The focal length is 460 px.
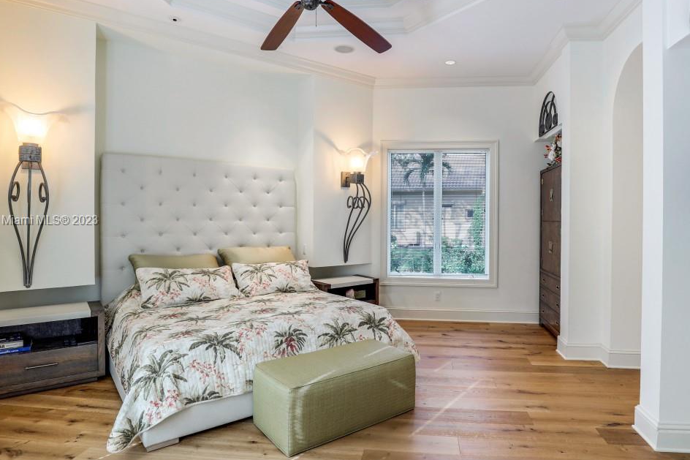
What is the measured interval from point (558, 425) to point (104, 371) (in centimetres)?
306

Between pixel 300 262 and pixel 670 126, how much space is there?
308cm

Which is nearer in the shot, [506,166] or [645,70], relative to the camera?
[645,70]

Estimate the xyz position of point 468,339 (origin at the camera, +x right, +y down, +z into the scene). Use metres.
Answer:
(1.22, 1.07, 4.43)

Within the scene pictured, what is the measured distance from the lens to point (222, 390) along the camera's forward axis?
263 cm

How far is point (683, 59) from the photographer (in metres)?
2.19

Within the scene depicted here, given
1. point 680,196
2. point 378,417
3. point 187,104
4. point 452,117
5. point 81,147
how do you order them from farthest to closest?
point 452,117, point 187,104, point 81,147, point 378,417, point 680,196

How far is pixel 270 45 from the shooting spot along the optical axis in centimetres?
328

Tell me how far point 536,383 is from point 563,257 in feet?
4.03

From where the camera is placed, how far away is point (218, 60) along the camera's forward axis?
4350 millimetres

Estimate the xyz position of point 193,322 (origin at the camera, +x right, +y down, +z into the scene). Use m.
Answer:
(-0.96, 0.58, 2.99)

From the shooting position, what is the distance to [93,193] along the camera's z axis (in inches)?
140

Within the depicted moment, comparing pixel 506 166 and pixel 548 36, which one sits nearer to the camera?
pixel 548 36

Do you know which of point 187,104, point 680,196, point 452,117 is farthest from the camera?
point 452,117

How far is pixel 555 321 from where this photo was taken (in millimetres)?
4279

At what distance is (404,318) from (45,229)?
3.54 meters

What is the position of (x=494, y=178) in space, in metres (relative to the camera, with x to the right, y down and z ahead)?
(1.70, -0.59, 5.05)

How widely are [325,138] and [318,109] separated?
0.31 m

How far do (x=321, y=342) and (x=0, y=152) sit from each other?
248cm

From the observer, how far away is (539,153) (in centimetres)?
495

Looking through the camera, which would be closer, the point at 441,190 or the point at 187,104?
the point at 187,104

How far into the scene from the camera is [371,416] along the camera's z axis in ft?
8.64

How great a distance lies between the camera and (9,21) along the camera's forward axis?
320cm
